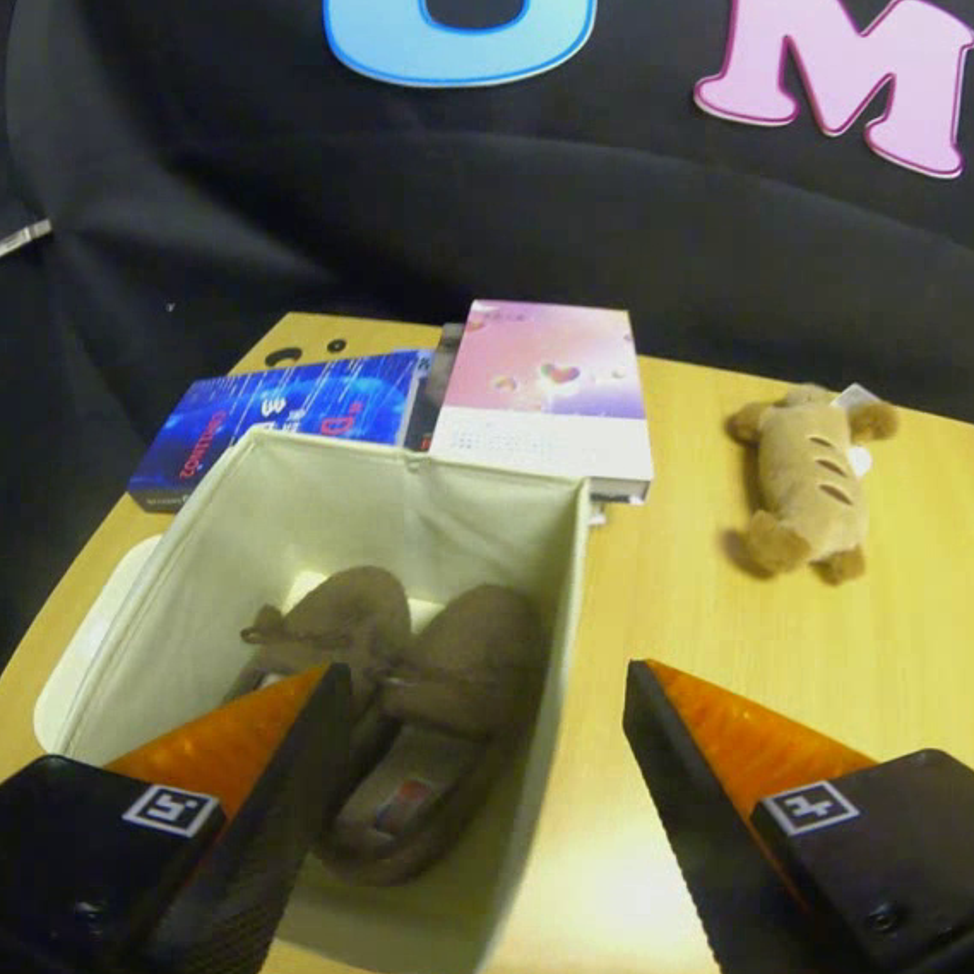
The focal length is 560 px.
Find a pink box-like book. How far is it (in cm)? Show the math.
Pixel: (546, 392)
Edges: (452, 362), (646, 417)
Span in the image = sqrt((646 - 452)^2 + (417 - 362)^2) = 202 px
Real span ≈ 16.2 cm
Depth = focal length * real span / span in the image = 560 * 16.2 / 202 = 44.9 cm
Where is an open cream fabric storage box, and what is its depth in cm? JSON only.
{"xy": [195, 598], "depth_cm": 25.8}
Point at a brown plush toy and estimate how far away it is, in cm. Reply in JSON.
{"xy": [808, 483], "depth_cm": 40.8}
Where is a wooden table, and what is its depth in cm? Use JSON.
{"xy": [897, 658], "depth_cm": 34.3}
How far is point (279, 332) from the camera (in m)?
0.696
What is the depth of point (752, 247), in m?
0.560
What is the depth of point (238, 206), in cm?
61.3
